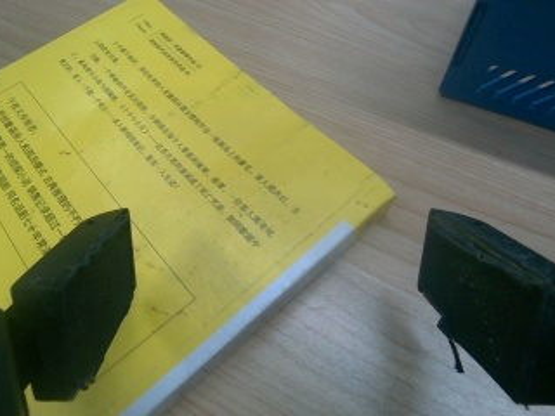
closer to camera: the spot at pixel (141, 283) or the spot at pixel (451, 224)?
Between the spot at pixel (141, 283) and the spot at pixel (451, 224), the one closer to the camera is the spot at pixel (451, 224).

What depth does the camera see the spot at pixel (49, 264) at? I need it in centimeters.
The distance from the camera to the spot at pixel (49, 264) is 6.2 centimetres.

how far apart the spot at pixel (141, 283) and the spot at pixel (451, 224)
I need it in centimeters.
As the crow flies, the spot at pixel (141, 283) to the spot at pixel (451, 224) is 8.2 centimetres.

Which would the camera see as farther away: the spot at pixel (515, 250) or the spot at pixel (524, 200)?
Looking at the spot at pixel (515, 250) and the spot at pixel (524, 200), the one further back is the spot at pixel (524, 200).

